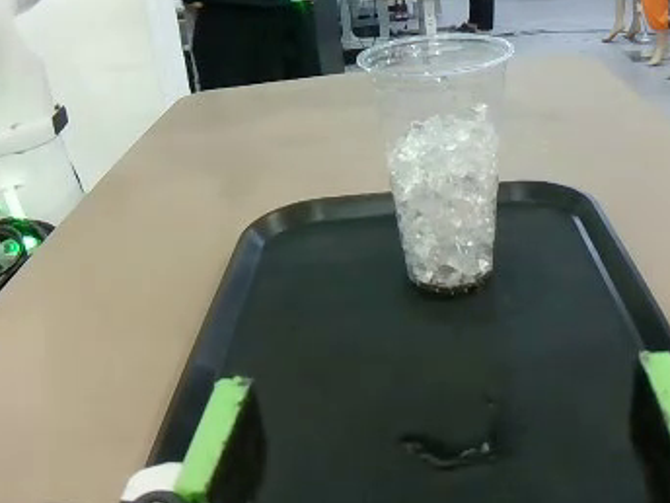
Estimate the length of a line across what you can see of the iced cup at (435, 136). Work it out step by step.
Physical size ~ 15.3 cm
Edges: (435, 38), (435, 293)
Size in the image = 293 - 38 = 255 px
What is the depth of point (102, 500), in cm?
28.3
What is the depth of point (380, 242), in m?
0.494
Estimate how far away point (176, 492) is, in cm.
9.8
